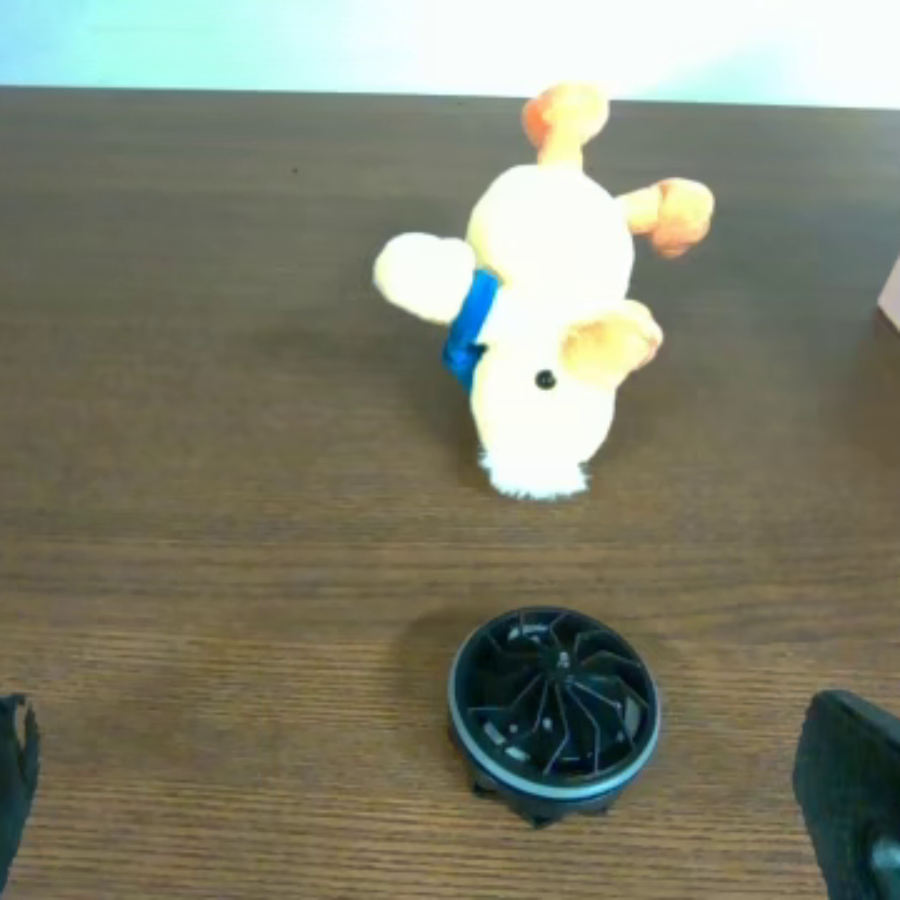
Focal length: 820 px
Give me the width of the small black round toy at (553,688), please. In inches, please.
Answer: 2.0in
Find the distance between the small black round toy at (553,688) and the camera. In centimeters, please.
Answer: 19.8cm
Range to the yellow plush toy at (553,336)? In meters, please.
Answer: 0.267m
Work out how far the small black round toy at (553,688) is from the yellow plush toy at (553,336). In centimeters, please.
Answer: 11.8cm
